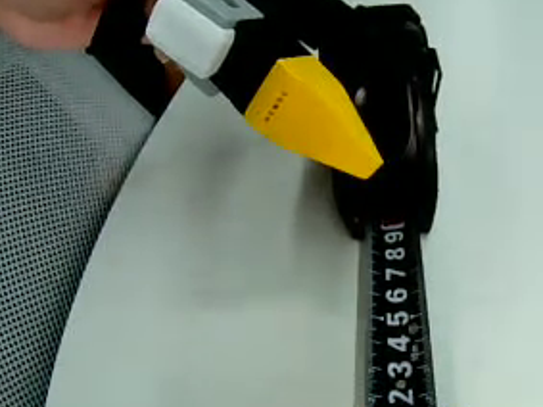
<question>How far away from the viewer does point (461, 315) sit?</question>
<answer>About 14.5 centimeters.</answer>
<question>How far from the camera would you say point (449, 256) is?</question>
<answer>Approximately 16.4 centimeters.</answer>
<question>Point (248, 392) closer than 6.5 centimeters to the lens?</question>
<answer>No.</answer>
